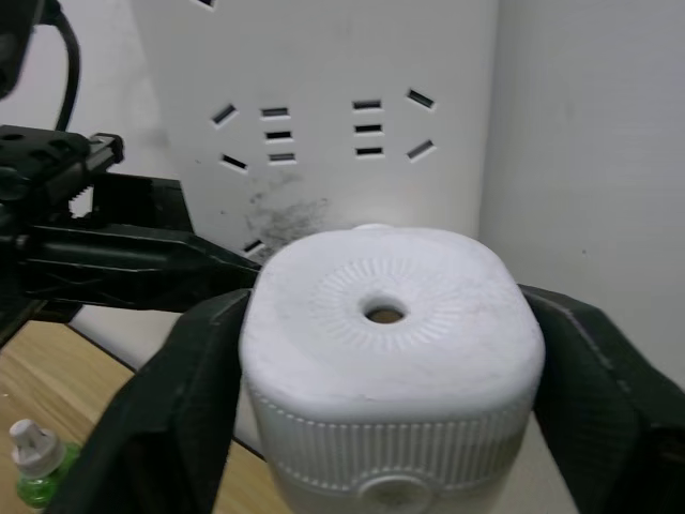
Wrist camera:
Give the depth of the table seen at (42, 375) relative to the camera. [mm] Maybe 411 mm.
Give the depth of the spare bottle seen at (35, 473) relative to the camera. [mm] Maybe 294 mm.
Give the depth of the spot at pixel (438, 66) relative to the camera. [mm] Maybe 96 mm.
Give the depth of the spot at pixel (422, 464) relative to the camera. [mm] Maybe 68 mm.
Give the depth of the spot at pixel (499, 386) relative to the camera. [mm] Maybe 65 mm.
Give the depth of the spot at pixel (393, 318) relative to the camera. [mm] Maybe 87 mm.
